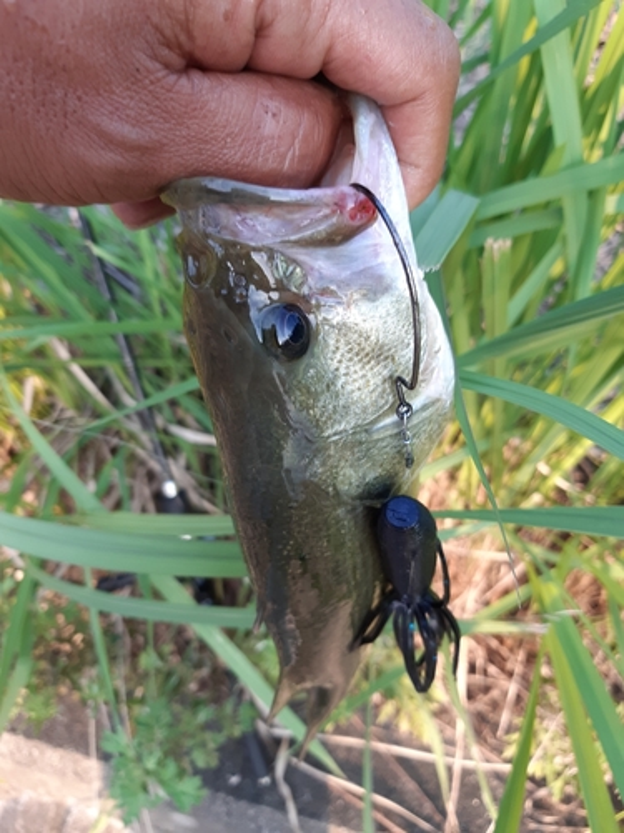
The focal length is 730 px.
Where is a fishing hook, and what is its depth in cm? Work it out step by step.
Location: (415, 315)
Opposite edges: (365, 185), (411, 465)
Size in pixels = sqrt((411 - 365)^2 + (465 - 185)^2) = 284 px
Physical size ≈ 7.5 cm
Depth = focal length * physical size / size in pixels = 730 * 7.5 / 284 = 19.3 cm
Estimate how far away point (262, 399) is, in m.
0.19
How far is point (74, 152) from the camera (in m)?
0.17
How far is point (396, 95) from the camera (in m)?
0.18
